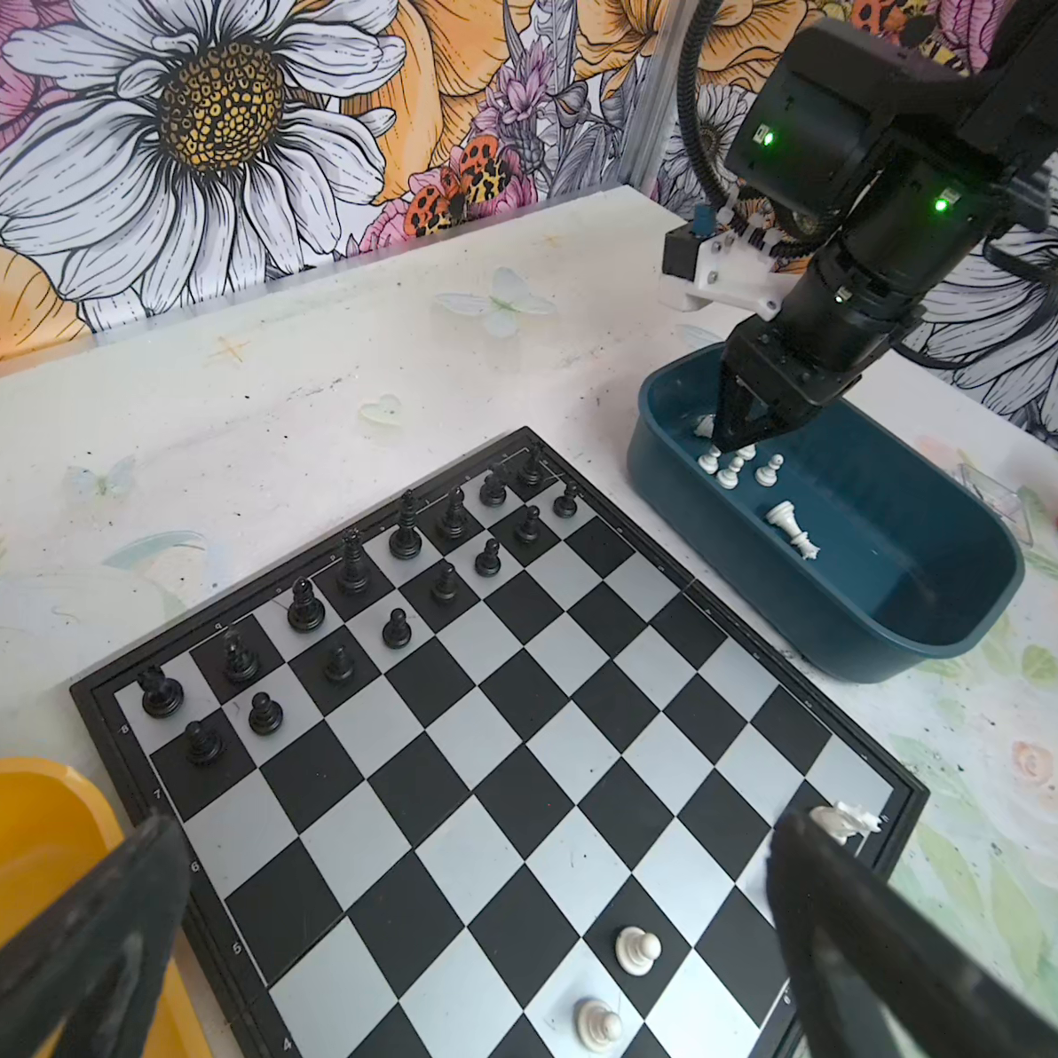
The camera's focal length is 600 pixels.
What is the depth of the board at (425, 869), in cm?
29.7
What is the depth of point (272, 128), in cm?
49.4
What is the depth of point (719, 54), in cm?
72.3
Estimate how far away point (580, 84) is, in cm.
69.5
